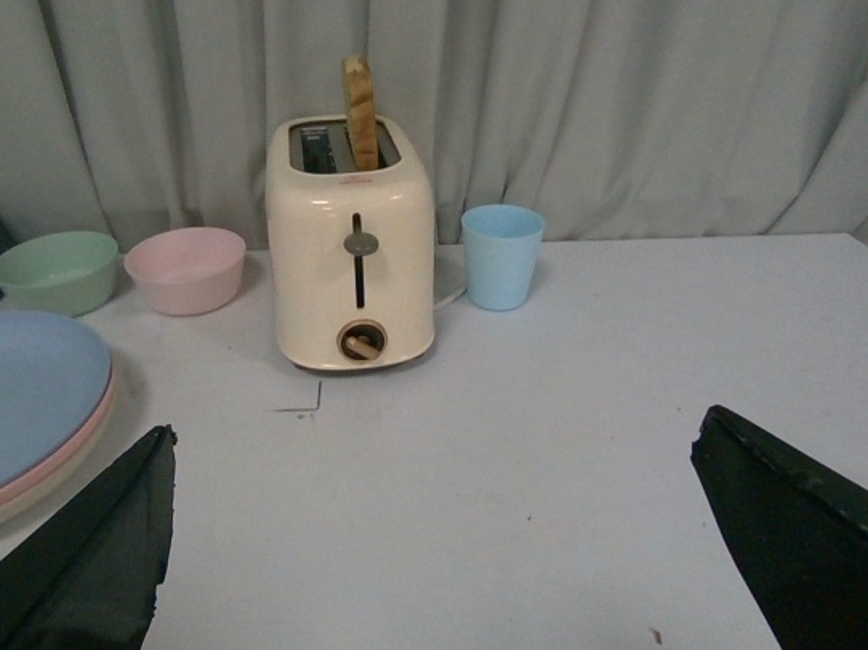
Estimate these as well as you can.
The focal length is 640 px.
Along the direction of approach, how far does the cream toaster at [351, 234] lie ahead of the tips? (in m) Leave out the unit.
0.331
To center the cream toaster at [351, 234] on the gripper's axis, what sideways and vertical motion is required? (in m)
left by 0.014, down by 0.123
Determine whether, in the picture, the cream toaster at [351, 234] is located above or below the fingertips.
above
